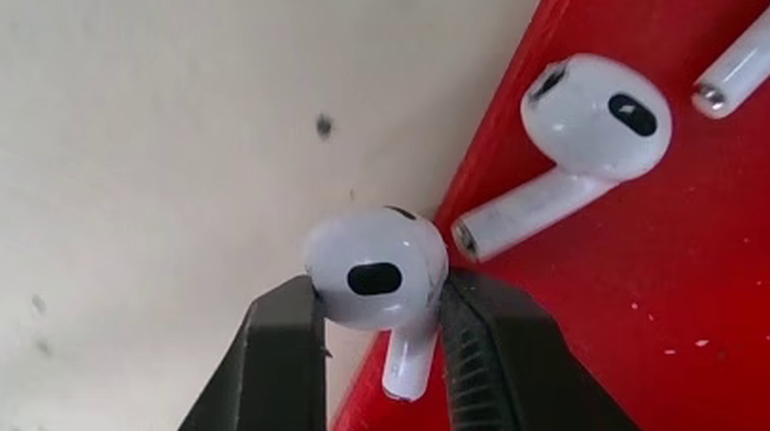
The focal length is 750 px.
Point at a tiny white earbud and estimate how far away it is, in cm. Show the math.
Position in the image: (377, 282)
Endpoints: (340, 323), (446, 277)
Size in the image = sqrt((446 - 340)**2 + (323 - 277)**2) = 116 px
True size ~ 1.5 cm
Depth = focal length * true size / size in the image = 750 * 1.5 / 116 = 9.7 cm
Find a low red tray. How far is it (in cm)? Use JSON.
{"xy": [731, 348], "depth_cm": 13.4}
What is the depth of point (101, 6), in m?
0.110
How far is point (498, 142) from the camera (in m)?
0.117
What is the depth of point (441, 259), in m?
0.098
